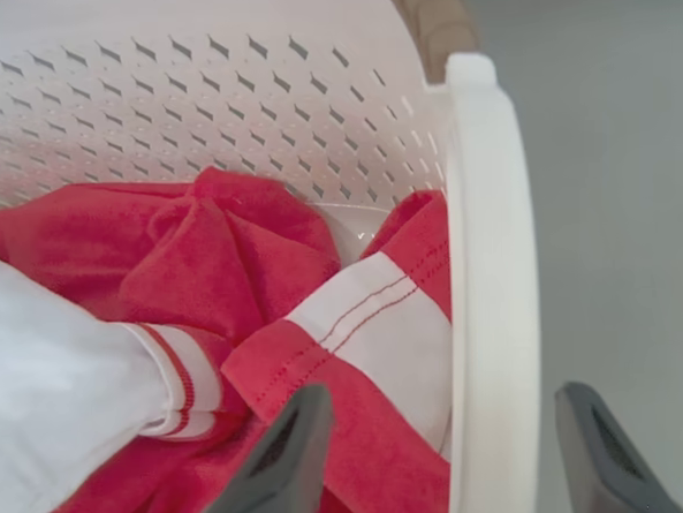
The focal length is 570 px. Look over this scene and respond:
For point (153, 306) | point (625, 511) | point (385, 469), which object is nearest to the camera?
point (625, 511)

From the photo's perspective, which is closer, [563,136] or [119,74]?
[119,74]

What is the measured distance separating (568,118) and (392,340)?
13.5cm

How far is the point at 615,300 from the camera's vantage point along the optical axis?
0.205m

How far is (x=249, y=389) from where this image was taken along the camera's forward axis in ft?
0.473

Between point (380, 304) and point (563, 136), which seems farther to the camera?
point (563, 136)

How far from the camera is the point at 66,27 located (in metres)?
0.161

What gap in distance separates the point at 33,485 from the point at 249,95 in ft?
0.384

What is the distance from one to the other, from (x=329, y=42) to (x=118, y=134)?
0.087m

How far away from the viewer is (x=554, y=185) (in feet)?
0.719

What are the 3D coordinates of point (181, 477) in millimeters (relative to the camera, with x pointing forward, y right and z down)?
(161, -44, 62)

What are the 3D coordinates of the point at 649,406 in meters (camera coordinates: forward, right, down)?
(0.196, 0.117, 0.057)

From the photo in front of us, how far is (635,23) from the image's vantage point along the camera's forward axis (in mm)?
222

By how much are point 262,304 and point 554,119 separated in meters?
0.137

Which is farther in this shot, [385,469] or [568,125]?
[568,125]

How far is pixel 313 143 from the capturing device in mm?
183

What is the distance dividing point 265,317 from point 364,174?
5.7 centimetres

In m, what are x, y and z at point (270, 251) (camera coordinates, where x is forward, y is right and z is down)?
(0.196, -0.023, -0.001)

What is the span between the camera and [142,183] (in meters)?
0.219

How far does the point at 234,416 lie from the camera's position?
0.163m

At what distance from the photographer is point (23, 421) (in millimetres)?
155

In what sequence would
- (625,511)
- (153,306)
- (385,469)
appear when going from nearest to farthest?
(625,511), (385,469), (153,306)

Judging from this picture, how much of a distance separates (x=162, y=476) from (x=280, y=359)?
51 millimetres
